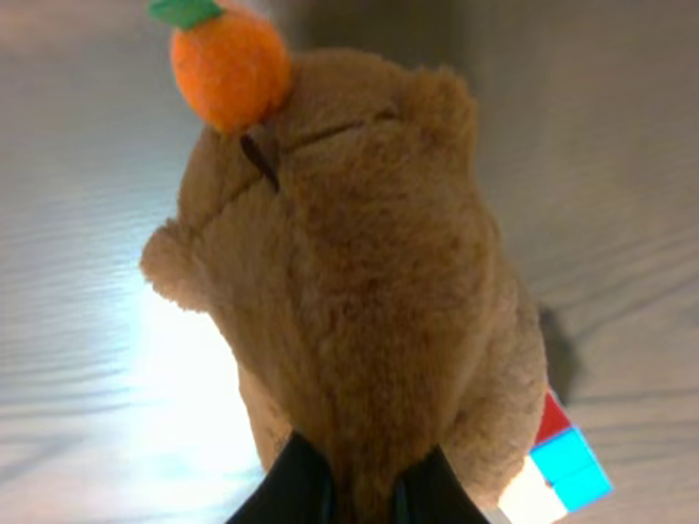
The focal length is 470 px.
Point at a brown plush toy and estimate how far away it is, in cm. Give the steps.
Pixel: (328, 245)
Opposite edges: (282, 101), (396, 481)
Size in pixels = √((396 − 282)² + (481 − 101)²) = 397 px
True size ≈ 6.5 cm
Distance = focal length × true size ÷ size in pixels = 470 × 6.5 ÷ 397 = 7.7 cm
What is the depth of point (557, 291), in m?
0.251
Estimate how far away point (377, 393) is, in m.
0.069
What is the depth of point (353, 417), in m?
0.068
